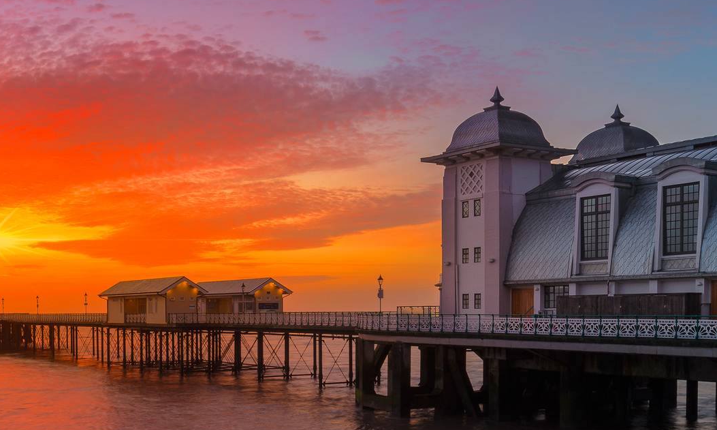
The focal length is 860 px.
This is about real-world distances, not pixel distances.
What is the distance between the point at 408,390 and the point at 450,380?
2.15 meters

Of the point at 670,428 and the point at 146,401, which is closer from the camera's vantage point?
the point at 670,428

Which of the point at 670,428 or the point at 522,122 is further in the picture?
the point at 522,122

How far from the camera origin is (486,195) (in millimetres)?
47695

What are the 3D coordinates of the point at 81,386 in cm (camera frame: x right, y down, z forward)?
(-2171, 1347, 6483)

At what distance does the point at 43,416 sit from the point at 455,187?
27430 mm

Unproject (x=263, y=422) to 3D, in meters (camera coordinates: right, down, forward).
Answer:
(-4.98, 10.78, 43.93)

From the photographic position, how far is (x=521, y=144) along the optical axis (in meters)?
47.3

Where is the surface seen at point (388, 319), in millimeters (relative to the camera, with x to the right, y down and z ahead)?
(1534, 5585, 45964)

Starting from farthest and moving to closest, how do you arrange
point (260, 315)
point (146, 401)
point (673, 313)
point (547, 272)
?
point (260, 315)
point (146, 401)
point (547, 272)
point (673, 313)

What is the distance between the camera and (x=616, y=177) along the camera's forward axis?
1655 inches

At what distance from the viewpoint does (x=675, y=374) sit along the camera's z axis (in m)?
32.1

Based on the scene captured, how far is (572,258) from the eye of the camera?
4357cm

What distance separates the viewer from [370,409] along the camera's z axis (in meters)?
46.3

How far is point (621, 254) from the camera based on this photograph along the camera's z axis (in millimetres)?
41407

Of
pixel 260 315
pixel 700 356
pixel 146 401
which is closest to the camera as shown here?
pixel 700 356

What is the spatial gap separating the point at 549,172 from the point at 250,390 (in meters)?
26.2

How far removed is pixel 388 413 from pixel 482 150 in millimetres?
14917

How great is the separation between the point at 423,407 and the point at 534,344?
1061 cm

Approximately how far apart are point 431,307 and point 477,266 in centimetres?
342

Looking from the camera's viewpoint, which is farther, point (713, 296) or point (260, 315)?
point (260, 315)

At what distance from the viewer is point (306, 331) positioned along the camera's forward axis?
199ft

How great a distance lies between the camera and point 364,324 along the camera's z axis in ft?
159
